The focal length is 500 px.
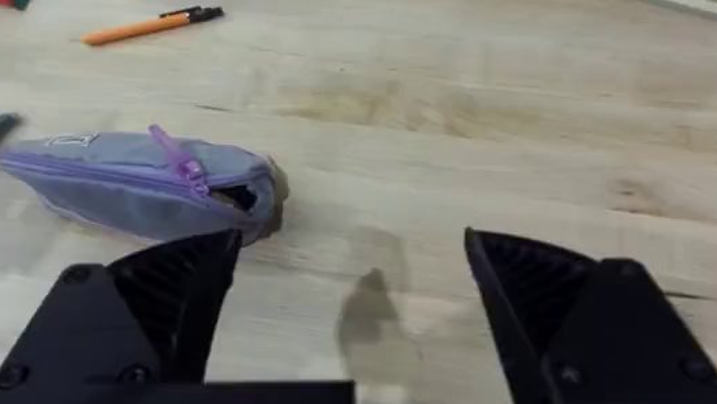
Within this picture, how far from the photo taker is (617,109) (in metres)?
0.413

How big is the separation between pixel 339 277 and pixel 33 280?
28.0 cm

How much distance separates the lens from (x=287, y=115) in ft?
1.479

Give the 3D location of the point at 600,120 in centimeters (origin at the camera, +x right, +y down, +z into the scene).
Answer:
(19.8, -6.7, 41.3)

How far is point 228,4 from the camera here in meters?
0.488

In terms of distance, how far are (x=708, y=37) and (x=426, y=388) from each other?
369 mm

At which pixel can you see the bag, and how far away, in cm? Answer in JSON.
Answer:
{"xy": [145, 182], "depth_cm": 35.4}

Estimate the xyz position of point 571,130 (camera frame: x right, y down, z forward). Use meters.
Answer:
(0.175, -0.059, 0.414)

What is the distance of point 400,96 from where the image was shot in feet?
1.447

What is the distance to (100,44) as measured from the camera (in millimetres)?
496

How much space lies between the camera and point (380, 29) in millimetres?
459

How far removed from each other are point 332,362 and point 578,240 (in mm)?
215

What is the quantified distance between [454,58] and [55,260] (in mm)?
402

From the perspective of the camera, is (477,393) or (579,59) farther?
(579,59)

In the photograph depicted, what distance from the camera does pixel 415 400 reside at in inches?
15.02

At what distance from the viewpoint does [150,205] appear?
36.3 cm

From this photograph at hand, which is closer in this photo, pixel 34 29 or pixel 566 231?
pixel 566 231

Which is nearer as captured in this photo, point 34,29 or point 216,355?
point 216,355
